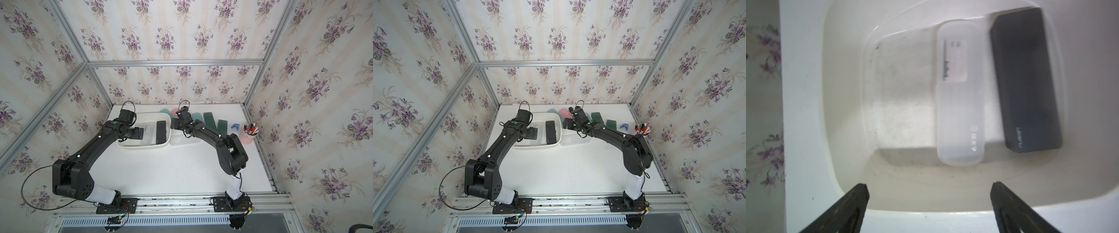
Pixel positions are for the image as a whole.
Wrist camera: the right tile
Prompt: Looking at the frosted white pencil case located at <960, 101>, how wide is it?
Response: approx. 3.2 inches

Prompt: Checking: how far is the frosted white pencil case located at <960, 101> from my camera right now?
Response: approx. 8.9 inches

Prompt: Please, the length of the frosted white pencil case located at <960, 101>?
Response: approx. 9.3 inches

